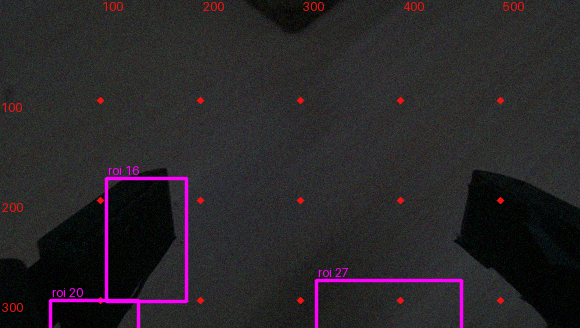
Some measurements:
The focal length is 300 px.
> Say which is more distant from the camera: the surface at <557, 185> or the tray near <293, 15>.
The tray near <293, 15>.
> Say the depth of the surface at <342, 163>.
17.4 centimetres.
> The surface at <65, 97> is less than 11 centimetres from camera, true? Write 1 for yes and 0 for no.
0
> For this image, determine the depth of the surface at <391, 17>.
21.1 centimetres.
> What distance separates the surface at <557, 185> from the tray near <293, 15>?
18.5 centimetres.
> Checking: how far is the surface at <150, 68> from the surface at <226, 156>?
9.5 centimetres.
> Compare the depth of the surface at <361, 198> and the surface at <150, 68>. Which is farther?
The surface at <150, 68>.
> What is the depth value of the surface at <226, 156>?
18.3 centimetres.
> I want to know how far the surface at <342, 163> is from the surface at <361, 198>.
2.3 centimetres.
